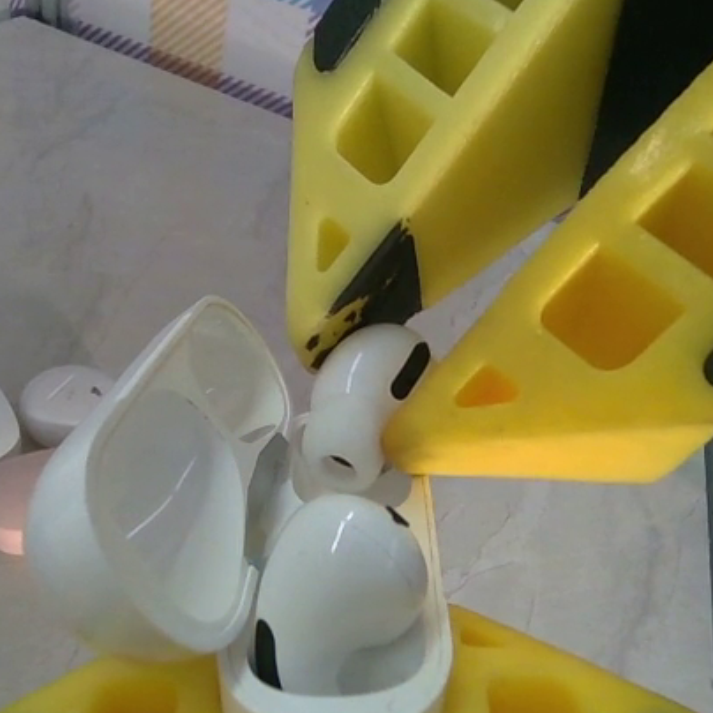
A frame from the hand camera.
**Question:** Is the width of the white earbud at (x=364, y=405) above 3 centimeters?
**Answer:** no

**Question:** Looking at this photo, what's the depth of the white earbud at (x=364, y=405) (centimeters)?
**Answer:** 8.1 centimeters

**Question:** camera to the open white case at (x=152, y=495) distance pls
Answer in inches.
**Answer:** 2.4 inches

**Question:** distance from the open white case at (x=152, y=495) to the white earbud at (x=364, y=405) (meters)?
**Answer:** 0.029 meters

